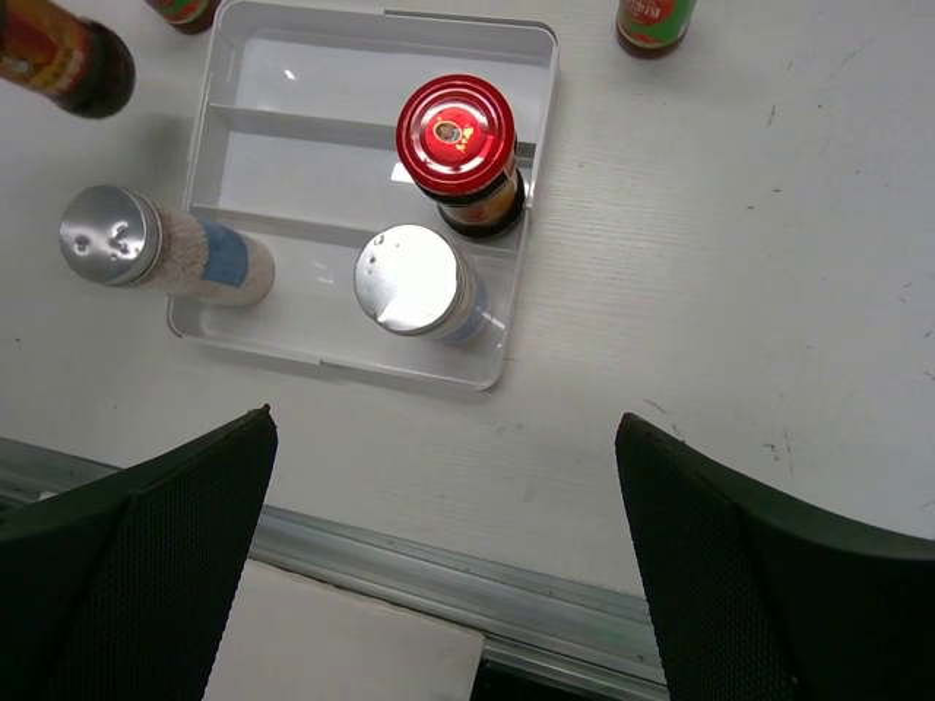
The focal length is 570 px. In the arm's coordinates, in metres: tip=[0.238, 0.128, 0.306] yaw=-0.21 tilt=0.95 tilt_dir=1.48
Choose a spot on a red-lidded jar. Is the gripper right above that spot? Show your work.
Red-lidded jar: at (456, 130)
Going straight down, the gripper lands at: (527, 399)
Gap right in the image ≈ -0.028 m
Gap up in the image ≈ 0.149 m
Image right, in the arm's axes = (cos(yaw), sin(yaw)) = (cos(-0.21), sin(-0.21)) = (0.978, -0.208)
Image up, in the arm's axes = (-sin(yaw), cos(yaw)) = (0.208, 0.978)
Move = gap right * image right + gap up * image up = -0.028 * (0.978, -0.208) + 0.149 * (0.208, 0.978) = (0.004, 0.152) m
Goal = tip + move = (0.238, 0.128) + (0.004, 0.152) = (0.242, 0.280) m
Distance to move = sqrt(0.004^2 + 0.152^2) = 0.152 m
Lined up (within 0.02 m)? 0.152 >= 0.02, so no
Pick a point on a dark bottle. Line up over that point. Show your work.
Dark bottle: at (69, 59)
Going straight down, the gripper lands at: (527, 399)
Gap right in the image ≈ -0.278 m
Gap up in the image ≈ 0.216 m
Image right, in the arm's axes = (cos(yaw), sin(yaw)) = (cos(-0.21), sin(-0.21)) = (0.978, -0.208)
Image up, in the arm's axes = (-sin(yaw), cos(yaw)) = (0.208, 0.978)
Move = gap right * image right + gap up * image up = -0.278 * (0.978, -0.208) + 0.216 * (0.208, 0.978) = (-0.227, 0.269) m
Goal = tip + move = (0.238, 0.128) + (-0.227, 0.269) = (0.011, 0.397) m
Distance to move = sqrt((-0.227)^2 + 0.269^2) = 0.352 m
Already lined up (within 0.02 m)? 0.352 >= 0.02, so no
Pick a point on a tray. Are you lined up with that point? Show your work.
Tray: at (294, 164)
Going straight down, the gripper lands at: (527, 399)
Gap right in the image ≈ -0.190 m
Gap up in the image ≈ 0.193 m
Image right, in the arm's axes = (cos(yaw), sin(yaw)) = (cos(-0.21), sin(-0.21)) = (0.978, -0.208)
Image up, in the arm's axes = (-sin(yaw), cos(yaw)) = (0.208, 0.978)
Move = gap right * image right + gap up * image up = -0.190 * (0.978, -0.208) + 0.193 * (0.208, 0.978) = (-0.146, 0.228) m
Goal = tip + move = (0.238, 0.128) + (-0.146, 0.228) = (0.092, 0.356) m
Distance to move = sqrt((-0.146)^2 + 0.228^2) = 0.271 m
Lined up (within 0.02 m)? 0.271 >= 0.02, so no
